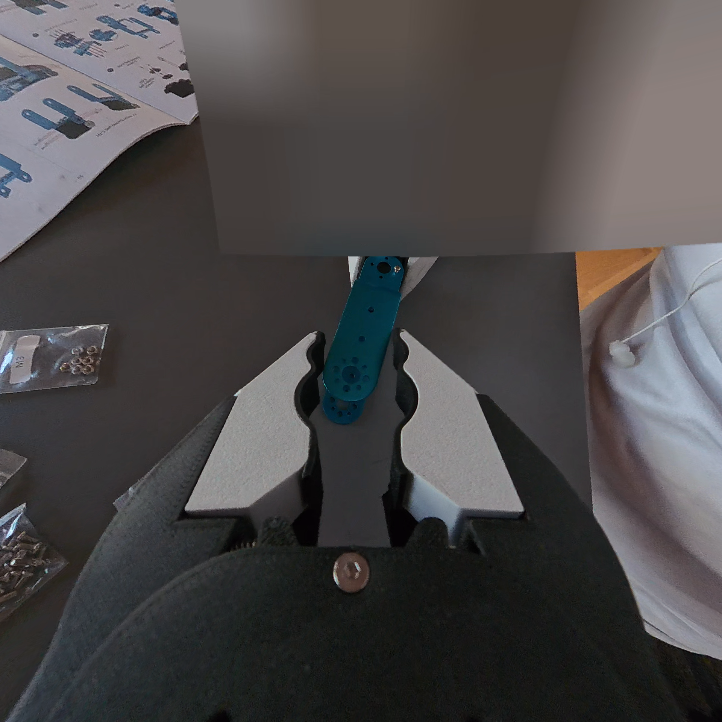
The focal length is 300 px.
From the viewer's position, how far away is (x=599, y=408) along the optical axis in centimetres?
22.5

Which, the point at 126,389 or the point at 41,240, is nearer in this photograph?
the point at 126,389

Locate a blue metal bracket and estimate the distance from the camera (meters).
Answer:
(361, 340), 0.142 meters

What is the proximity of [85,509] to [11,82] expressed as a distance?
1.110ft

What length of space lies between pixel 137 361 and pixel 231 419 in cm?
13.7

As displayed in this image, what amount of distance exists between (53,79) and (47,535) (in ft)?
1.14

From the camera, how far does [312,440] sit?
0.08 metres

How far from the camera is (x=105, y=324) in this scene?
188 mm

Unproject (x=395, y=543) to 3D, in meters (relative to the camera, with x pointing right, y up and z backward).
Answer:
(0.018, -0.096, -0.160)

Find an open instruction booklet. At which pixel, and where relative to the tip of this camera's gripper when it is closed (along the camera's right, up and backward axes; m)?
(78,97), offset (-0.227, 0.198, -0.092)

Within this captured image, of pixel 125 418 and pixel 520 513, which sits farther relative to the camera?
pixel 125 418

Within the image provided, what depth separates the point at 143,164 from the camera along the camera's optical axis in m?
0.24

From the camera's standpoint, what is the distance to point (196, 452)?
0.08m

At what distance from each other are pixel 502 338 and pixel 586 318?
10.3cm

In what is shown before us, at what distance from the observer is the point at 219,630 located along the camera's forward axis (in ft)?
0.14

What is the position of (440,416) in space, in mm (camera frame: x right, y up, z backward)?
(23, -16, -86)

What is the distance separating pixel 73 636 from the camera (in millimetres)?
47

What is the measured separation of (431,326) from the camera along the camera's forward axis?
0.21 m

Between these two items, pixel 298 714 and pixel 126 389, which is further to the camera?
pixel 126 389
